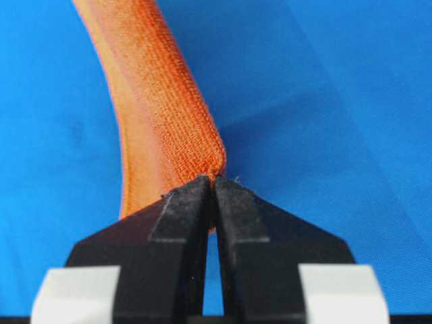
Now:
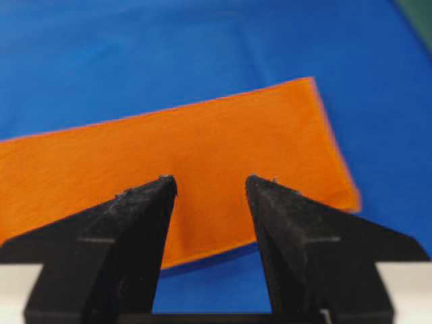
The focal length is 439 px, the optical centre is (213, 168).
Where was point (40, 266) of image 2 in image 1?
on the gripper
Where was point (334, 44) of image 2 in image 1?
out of view
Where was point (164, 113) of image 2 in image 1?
out of view
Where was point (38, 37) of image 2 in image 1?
out of view
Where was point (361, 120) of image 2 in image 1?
out of view
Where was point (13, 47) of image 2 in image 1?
out of view
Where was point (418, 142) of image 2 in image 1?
out of view
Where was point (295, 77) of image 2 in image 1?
out of view
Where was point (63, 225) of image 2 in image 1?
on the gripper
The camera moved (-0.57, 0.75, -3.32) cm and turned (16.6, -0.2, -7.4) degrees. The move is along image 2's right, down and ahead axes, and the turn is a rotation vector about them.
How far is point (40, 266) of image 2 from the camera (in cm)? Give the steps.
In image 1: it moves with the camera, so can't triangulate
Depth ≈ 7.8 cm
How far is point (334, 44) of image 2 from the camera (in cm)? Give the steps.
In image 1: out of view, so can't triangulate
Depth ≈ 46.9 cm
